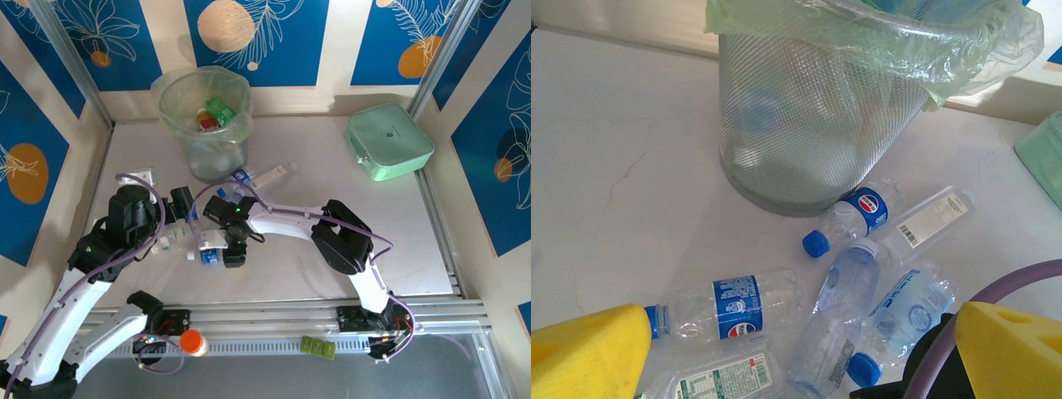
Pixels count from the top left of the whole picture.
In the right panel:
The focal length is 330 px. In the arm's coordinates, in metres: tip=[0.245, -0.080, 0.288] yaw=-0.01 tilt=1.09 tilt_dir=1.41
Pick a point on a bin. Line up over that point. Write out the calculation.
Bin: pixel (813, 125)
Spot straight below the gripper: (729, 392)
Error right in the image ≈ 0.040 m
Error up in the image ≈ 0.197 m
Image right, in the arm's axes = (cos(yaw), sin(yaw)) = (cos(-0.01), sin(-0.01)) = (1.000, -0.010)
Image up, in the arm's axes = (-sin(yaw), cos(yaw)) = (0.010, 1.000)
Move = error right · image right + error up · image up = 0.040 · (1.000, -0.010) + 0.197 · (0.010, 1.000) = (0.042, 0.197) m
Goal = tip + move = (0.245, -0.080) + (0.042, 0.197) = (0.287, 0.117) m
Length of the move = √(0.042² + 0.197²) = 0.201 m
Lined up to begin with (within 0.02 m)? 0.201 ≥ 0.02, so no
